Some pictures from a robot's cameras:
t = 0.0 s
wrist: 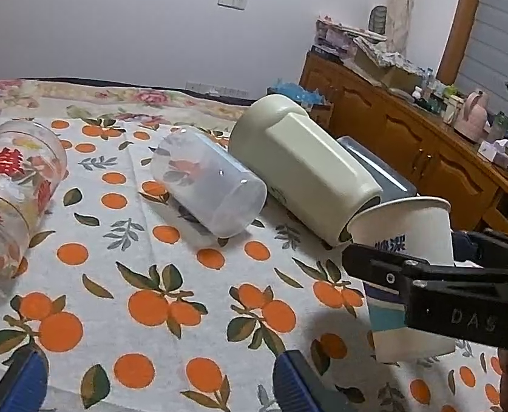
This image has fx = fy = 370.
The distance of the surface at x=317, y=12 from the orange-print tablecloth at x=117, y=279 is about 2.50 metres.
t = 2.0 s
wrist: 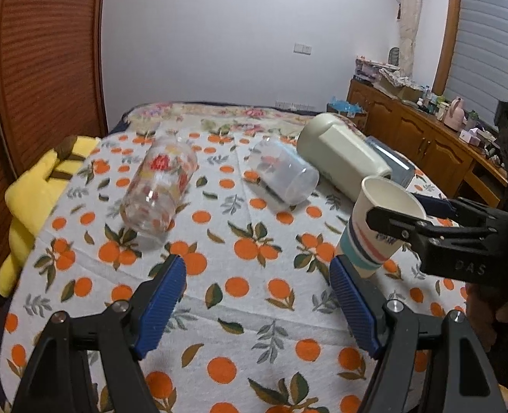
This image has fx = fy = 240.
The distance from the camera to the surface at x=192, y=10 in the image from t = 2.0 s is 1.42 metres.
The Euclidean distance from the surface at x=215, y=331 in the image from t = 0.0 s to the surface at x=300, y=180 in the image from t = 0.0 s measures 0.15 metres.
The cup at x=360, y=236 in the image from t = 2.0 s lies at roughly 0.18 metres from the camera.
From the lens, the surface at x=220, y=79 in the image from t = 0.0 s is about 2.29 metres away.
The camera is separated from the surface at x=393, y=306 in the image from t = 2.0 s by 0.07 metres.
